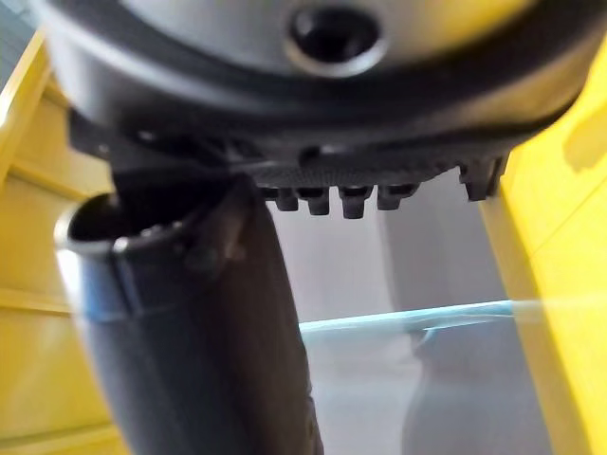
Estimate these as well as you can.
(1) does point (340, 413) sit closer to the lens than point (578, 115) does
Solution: No.
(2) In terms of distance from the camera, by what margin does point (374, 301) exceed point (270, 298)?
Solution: The gap is 8.7 cm.
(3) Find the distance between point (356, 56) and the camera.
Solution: Roughly 6.2 cm from the viewpoint.
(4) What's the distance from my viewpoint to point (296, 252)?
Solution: About 14.7 cm from the camera.
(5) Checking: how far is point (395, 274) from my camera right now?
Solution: Somewhere near 14.2 cm.
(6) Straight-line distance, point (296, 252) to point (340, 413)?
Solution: It comes to 8.7 cm.
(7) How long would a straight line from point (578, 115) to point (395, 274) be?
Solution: Just about 9.0 cm.
